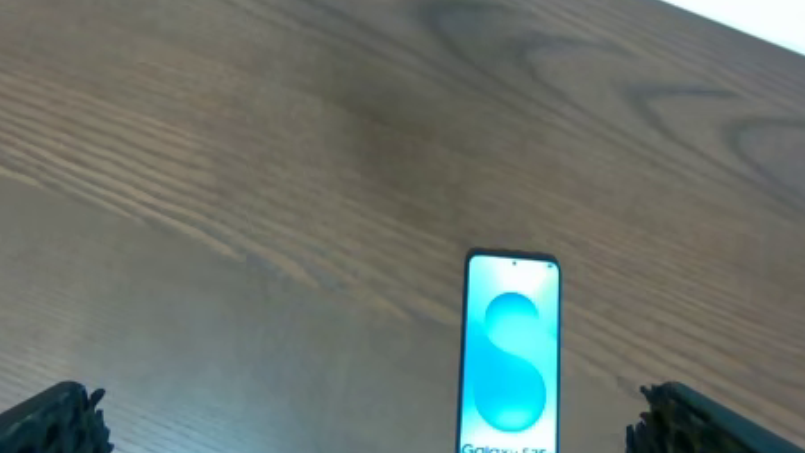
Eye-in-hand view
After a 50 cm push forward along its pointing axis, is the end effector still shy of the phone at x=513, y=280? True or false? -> False
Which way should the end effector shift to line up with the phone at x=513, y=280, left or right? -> Right
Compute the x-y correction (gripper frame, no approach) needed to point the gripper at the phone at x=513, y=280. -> Right by 11.4 cm / down by 17.1 cm
